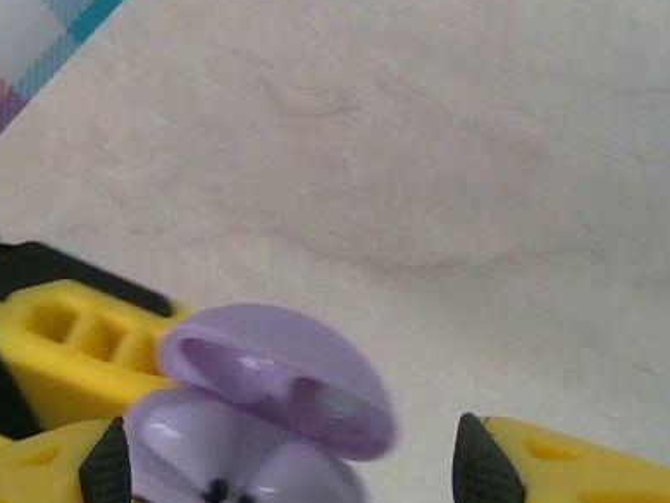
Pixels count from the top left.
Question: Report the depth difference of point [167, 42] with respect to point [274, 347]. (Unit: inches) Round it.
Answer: Roughly 19 inches

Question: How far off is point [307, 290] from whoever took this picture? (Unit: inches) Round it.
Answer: Roughly 18 inches

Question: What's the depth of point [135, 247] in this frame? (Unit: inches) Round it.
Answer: Roughly 20 inches

